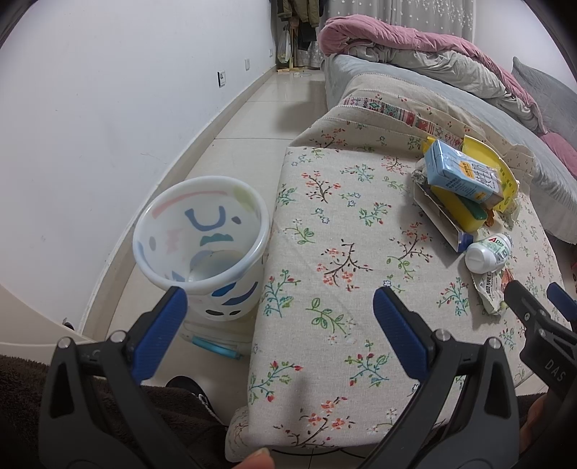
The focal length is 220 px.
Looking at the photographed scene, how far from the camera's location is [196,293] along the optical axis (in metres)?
0.22

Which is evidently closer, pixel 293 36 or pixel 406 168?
pixel 406 168

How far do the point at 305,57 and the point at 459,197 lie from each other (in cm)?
278.0

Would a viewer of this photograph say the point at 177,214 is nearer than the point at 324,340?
No

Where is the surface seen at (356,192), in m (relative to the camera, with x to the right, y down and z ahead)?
(0.102, -0.046, 0.276)

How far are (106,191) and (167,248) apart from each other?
0.33 m

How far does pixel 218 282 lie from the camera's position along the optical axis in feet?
0.72

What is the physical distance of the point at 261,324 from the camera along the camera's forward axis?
0.599 ft

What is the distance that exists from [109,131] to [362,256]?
2.085 ft

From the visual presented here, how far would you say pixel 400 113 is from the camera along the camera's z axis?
0.29 m

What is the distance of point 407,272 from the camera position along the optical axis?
0.659 feet

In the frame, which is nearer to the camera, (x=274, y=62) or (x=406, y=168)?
(x=406, y=168)

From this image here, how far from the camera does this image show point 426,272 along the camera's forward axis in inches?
7.77

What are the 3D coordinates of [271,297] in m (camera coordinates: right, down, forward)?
(-0.007, 0.064, 0.196)

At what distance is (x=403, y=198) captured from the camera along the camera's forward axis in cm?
26.9

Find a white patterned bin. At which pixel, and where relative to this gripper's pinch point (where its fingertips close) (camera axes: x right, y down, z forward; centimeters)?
(202, 245), offset (-15.1, 0.2, 28.8)

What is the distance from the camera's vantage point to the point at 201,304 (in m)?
0.28

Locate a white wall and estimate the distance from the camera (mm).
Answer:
(108, 108), 388 mm

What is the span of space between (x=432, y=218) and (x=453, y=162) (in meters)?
0.07
